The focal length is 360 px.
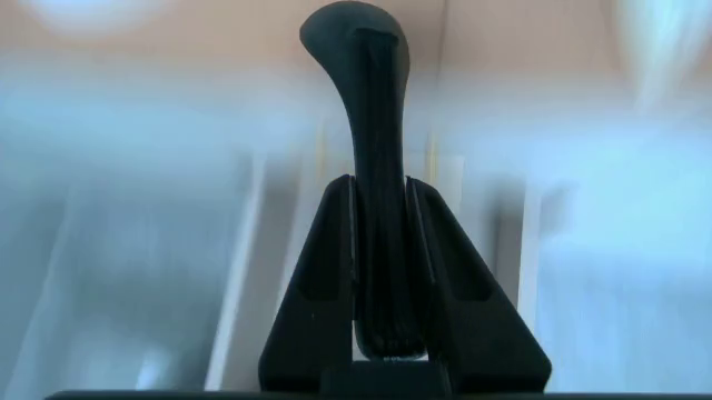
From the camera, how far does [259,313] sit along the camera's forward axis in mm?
488

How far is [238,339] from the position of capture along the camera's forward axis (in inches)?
17.78

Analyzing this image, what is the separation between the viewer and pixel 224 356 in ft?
1.409

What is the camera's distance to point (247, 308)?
46.7cm
